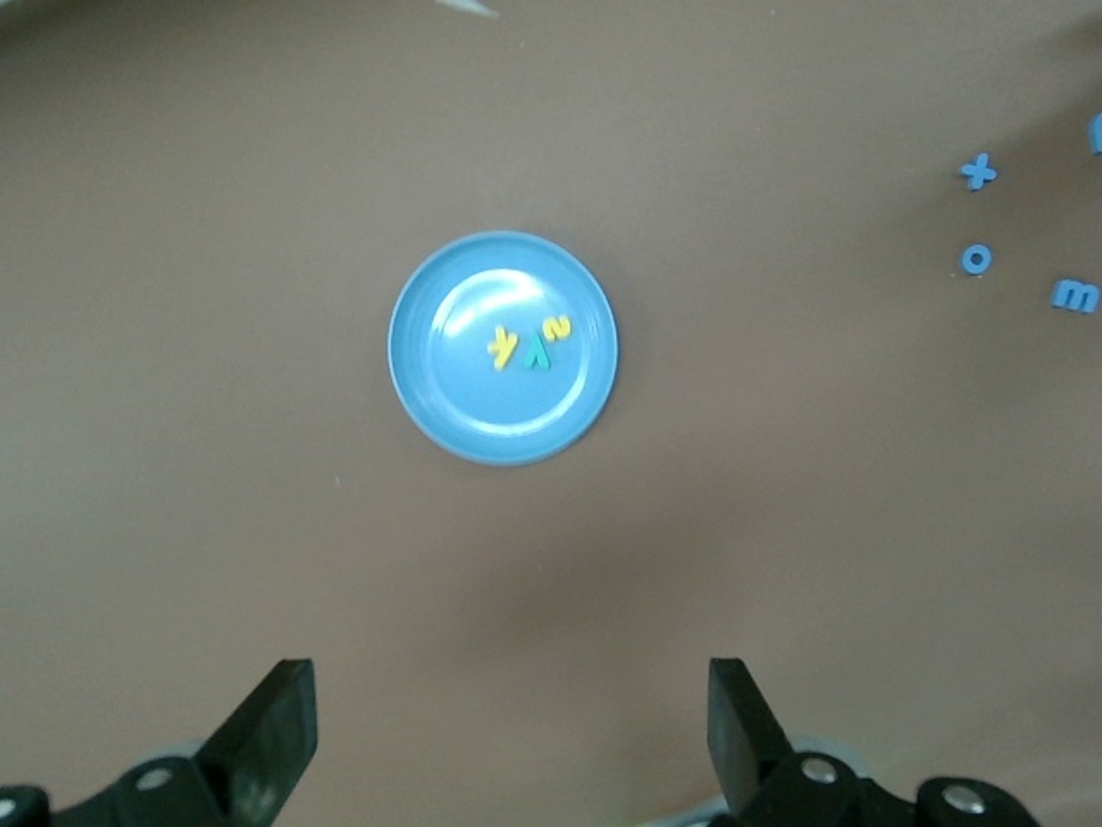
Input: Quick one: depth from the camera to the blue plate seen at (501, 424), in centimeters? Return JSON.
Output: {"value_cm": 60.1}
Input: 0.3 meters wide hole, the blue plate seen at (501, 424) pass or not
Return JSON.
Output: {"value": true}
